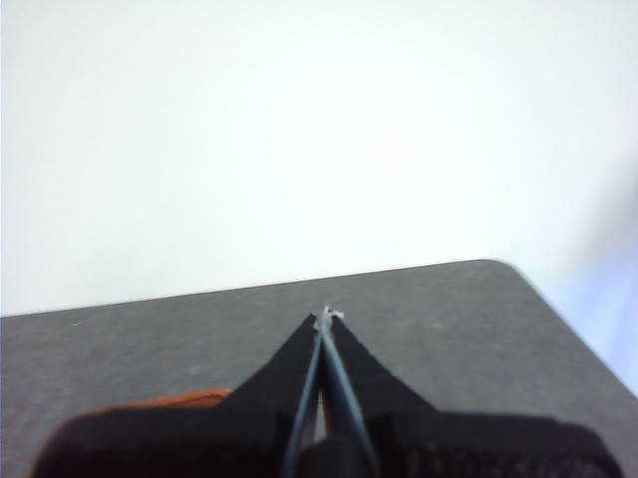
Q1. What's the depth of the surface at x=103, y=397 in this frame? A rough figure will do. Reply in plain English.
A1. Relative to the camera, the surface at x=103, y=397 sits at a depth of 23 in.

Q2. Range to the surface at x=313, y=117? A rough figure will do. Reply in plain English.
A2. Judging by eye, the surface at x=313, y=117 is 26 in from the camera.

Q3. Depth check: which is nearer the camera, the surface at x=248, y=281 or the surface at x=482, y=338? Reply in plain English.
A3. Of the surface at x=482, y=338 and the surface at x=248, y=281, the one nearer the lens is the surface at x=482, y=338.

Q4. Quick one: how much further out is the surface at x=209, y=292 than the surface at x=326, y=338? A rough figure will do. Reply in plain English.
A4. The extra depth of the surface at x=209, y=292 over the surface at x=326, y=338 is 26 in.

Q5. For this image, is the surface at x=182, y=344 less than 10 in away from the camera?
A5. no

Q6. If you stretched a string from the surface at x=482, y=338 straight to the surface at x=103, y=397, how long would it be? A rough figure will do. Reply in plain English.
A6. A string stretched from the surface at x=482, y=338 to the surface at x=103, y=397 would measure 20 in.

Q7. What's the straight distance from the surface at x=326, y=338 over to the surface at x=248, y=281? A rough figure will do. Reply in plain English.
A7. The Euclidean distance from the surface at x=326, y=338 to the surface at x=248, y=281 measures 27 in.

